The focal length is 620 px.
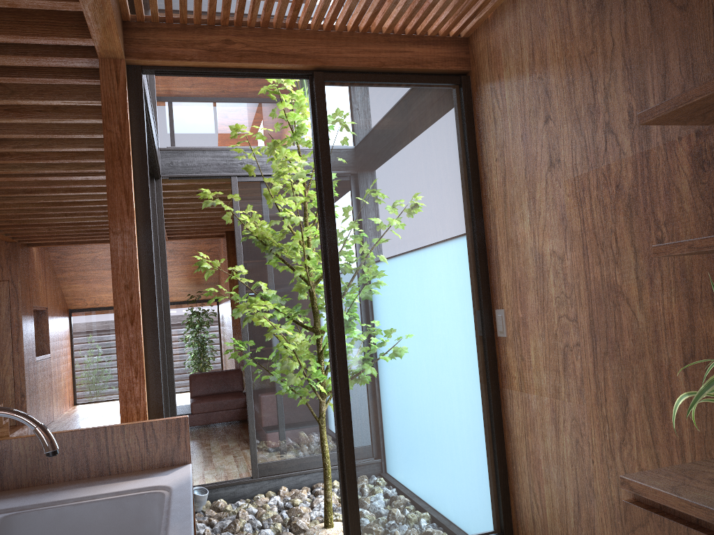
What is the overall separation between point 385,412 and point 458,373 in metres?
0.39

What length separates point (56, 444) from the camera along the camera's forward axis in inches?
48.7

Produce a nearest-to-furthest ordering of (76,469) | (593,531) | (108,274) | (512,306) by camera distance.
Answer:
(76,469) < (593,531) < (512,306) < (108,274)

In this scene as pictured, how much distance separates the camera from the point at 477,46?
2.90m

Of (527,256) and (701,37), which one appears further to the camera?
(527,256)

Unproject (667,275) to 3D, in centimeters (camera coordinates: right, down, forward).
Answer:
(90, 1, 185)

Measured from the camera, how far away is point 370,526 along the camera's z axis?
270 centimetres

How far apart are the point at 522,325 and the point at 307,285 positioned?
60.7 inches

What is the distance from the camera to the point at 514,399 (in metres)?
2.77

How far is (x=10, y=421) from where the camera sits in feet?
23.2

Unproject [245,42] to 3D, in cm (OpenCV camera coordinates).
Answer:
(-52, -99, 267)

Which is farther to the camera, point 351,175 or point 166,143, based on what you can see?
point 166,143

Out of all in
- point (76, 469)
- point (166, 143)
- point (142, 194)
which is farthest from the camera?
point (166, 143)

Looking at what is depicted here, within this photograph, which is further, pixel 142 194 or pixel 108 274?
pixel 108 274

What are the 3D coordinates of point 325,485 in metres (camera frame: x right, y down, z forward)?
(-0.25, 1.29, 3.70)

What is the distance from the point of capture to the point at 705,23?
166 cm

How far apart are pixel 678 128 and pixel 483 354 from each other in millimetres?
1436

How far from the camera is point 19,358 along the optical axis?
7155 mm

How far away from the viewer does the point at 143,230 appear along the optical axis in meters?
2.55

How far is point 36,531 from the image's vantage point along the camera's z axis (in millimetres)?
1448

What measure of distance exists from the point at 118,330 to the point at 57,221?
4315 millimetres

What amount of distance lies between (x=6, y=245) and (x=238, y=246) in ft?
13.5

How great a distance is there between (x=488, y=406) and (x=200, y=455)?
3.47 metres
